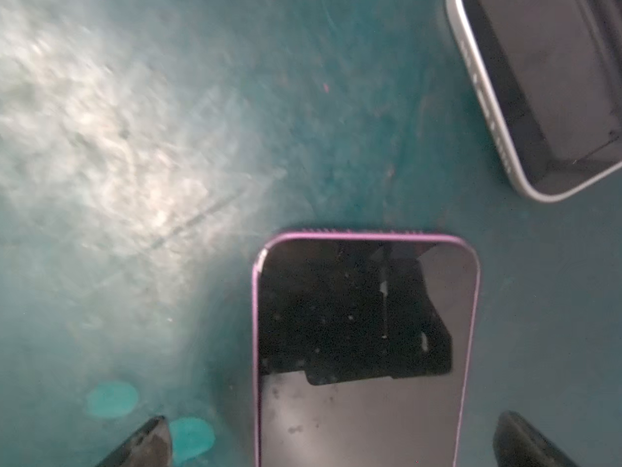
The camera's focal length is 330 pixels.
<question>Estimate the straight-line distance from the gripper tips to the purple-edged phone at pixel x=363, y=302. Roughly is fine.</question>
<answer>The purple-edged phone sits 4 centimetres from the gripper's fingertips.</answer>
